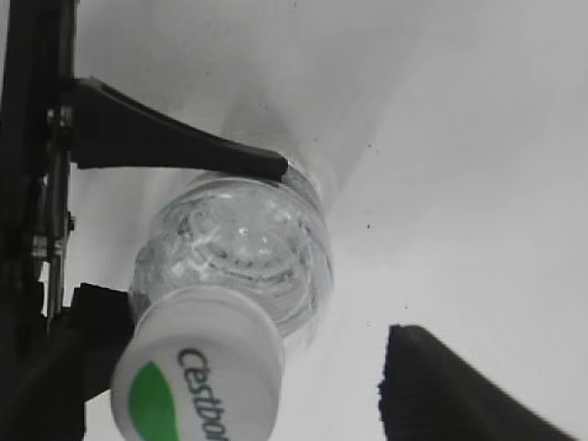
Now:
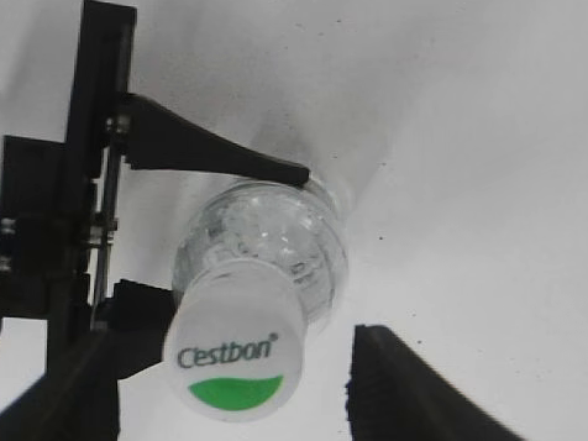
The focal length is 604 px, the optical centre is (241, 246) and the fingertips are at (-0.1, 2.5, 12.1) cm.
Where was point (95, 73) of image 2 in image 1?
[30, 60]
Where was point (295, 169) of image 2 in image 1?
[270, 161]
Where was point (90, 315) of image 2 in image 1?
[45, 328]
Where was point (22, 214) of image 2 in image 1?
out of view
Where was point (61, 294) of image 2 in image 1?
[4, 313]
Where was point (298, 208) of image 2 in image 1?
[275, 204]
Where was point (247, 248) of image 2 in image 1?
[219, 250]
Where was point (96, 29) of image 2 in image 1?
[28, 8]
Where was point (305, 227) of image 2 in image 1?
[284, 225]
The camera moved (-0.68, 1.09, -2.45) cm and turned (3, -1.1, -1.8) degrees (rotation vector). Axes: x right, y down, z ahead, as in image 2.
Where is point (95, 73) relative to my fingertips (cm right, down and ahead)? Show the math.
In image 1: (30, 60)
Lens distortion: small
Without the rotation = (30, 60) rotated by (-3, 1.1, 1.8) degrees = (51, 89)
Disparity in x = 51 - 95 = -44 px
Pixels from centre = 51 - 241 = -190 px
Depth = (focal length * move right - pixels from centre * move ahead) / disparity = (604 * (-0.68) - (-190) * (-2.45)) / (-44) = (-410.72 - 465.5) / (-44) = -876.22 / (-44) = 19.9 cm
Right of the camera = (x - centre x) * depth / focal length = (95 - 241) * 19.9 / 604 = -4.8 cm
Down from the camera = (y - centre y) * depth / focal length = (73 - 246) * 19.9 / 604 = -5.7 cm
Offset = (right, down, depth) - fingertips = (-4.8, -5.7, 19.9) - (-0.1, 2.5, 12.1) = (-4.7, -8.2, 7.8) cm
Between the fingers? no
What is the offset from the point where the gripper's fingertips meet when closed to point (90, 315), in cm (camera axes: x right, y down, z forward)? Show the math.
In image 1: (45, 328)
Lens distortion: small
Without the rotation = (45, 328) rotated by (-3, 1.1, 1.8) degrees = (53, 354)
Disparity in y = 354 - 315 = 39 px
Pixels from centre = 354 - 246 = 108 px
Depth = (focal length * move down - pixels from centre * move ahead) / disparity = (604 * 1.09 - 108 * (-2.45)) / 39 = (658.36 - (-264.6)) / 39 = 922.96 / 39 = 23.7 cm
Right of the camera = (x - centre x) * depth / focal length = (90 - 241) * 23.7 / 604 = -5.9 cm
Down from the camera = (y - centre y) * depth / focal length = (315 - 246) * 23.7 / 604 = 2.7 cm
Offset = (right, down, depth) - fingertips = (-5.9, 2.7, 23.7) - (-0.1, 2.5, 12.1) = (-5.8, 0.2, 11.6) cm
Between the fingers? no
